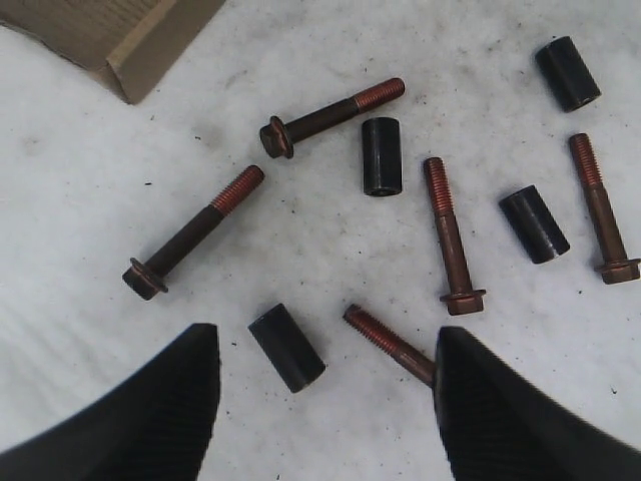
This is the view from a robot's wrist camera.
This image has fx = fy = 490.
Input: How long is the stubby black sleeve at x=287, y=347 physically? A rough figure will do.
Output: Roughly 3 cm
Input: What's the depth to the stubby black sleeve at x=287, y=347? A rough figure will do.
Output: Roughly 20 cm
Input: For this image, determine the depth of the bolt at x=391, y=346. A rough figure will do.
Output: Roughly 21 cm
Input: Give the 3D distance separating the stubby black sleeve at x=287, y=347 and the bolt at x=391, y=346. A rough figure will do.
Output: Roughly 5 cm
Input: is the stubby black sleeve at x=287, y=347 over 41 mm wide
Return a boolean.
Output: False
